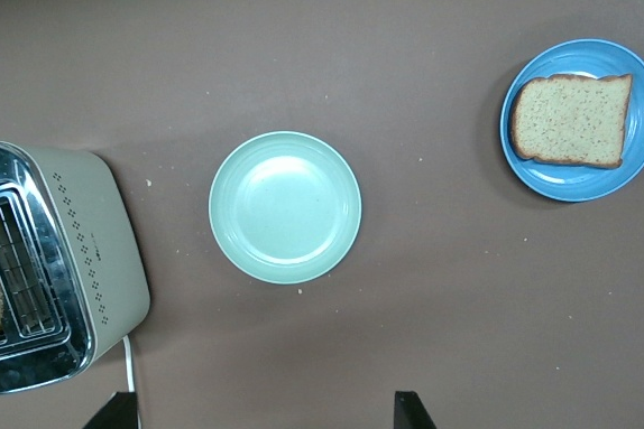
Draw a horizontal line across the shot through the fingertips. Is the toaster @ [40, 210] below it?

no

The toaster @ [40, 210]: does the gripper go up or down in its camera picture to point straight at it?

up

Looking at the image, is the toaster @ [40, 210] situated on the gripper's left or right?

left

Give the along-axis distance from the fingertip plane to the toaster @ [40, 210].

approx. 0.257 metres

